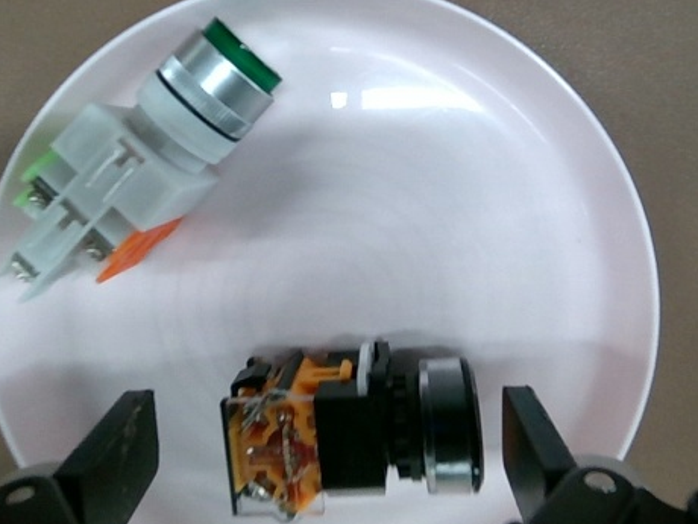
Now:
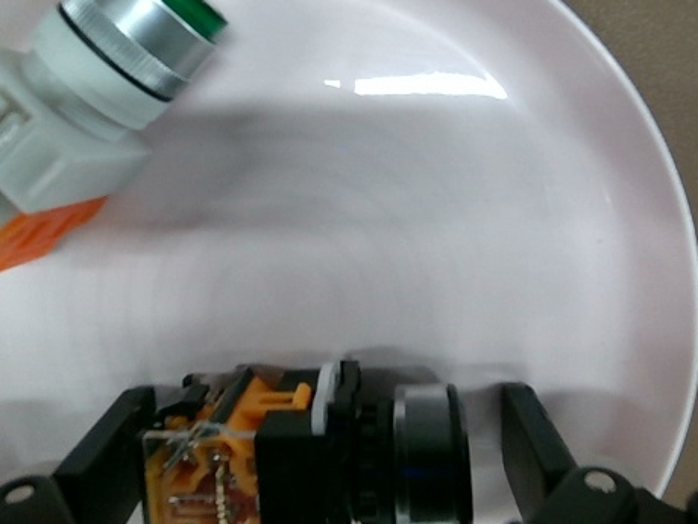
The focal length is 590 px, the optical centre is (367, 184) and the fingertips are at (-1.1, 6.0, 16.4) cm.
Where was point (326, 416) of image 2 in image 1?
[367, 382]
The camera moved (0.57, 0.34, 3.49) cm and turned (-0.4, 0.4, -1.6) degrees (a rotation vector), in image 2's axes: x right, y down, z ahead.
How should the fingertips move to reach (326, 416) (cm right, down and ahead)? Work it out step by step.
In image 1: (367, 382)
Lens distortion: small
Corrected for the turn = (367, 382) rotated by (0.4, -0.4, 1.6) degrees = (357, 377)
Shift in y = 377 - 416 = -39 px
Pixels from centre = 377 - 184 = 193 px
Depth = (focal length * move down - pixels from centre * move ahead) / shift = (590 * 0.34 - 193 * 3.49) / (-39) = (200.6 - 673.57) / (-39) = -472.97 / (-39) = 12.1 cm
Right of the camera = (x - centre x) * depth / focal length = (326 - 367) * 12.1 / 590 = -0.8 cm
Down from the camera = (y - centre y) * depth / focal length = (416 - 184) * 12.1 / 590 = 4.8 cm
From the fingertips = (right, down, depth) - fingertips = (-0.8, 4.8, 12.1) - (-1.1, 6.0, 16.4) = (0.3, -1.2, -4.3) cm
Would the fingertips close on that exact spot? maybe
